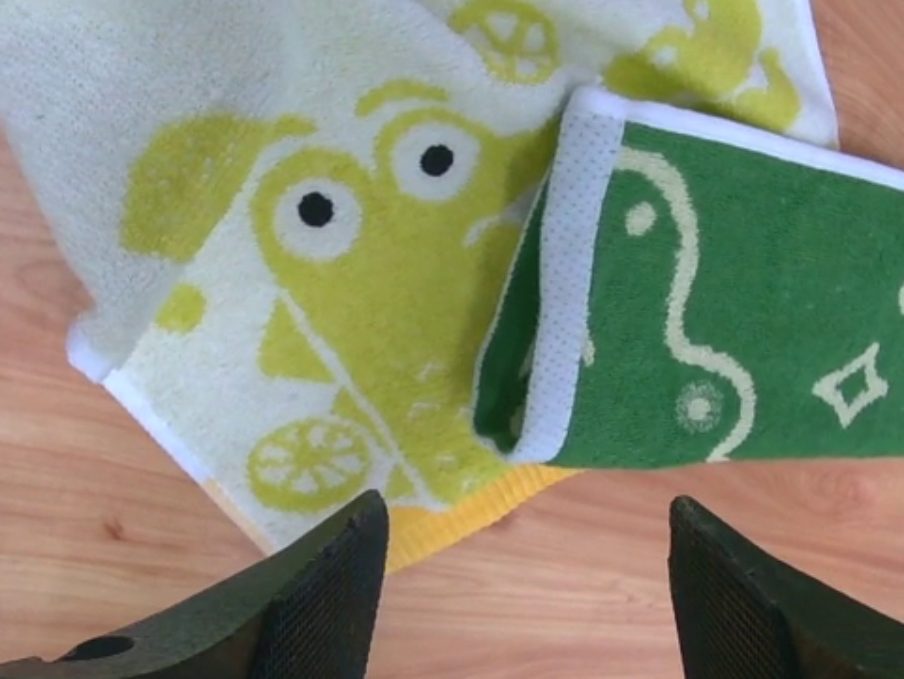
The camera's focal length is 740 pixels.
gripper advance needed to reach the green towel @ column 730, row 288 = 0.116 metres
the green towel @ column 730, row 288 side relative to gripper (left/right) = right
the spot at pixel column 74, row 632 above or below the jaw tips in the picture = below
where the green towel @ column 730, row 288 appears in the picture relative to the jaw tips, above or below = above
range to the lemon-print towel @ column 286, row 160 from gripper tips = 0.111 metres
